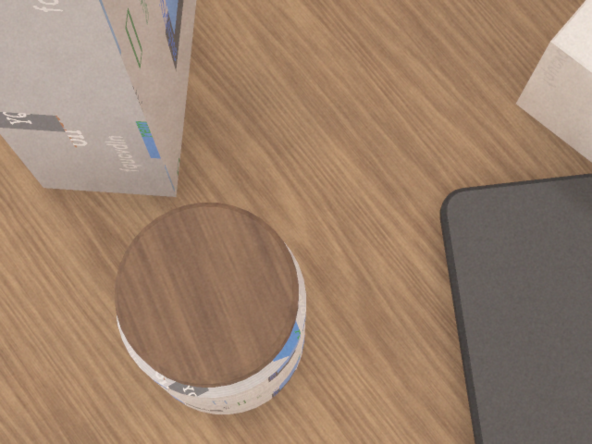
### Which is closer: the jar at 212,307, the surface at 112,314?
The jar at 212,307.

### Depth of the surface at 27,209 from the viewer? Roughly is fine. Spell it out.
Forty-four centimetres.

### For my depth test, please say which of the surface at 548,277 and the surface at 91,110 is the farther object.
The surface at 548,277.

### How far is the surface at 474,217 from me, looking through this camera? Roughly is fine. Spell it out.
Forty-three centimetres.

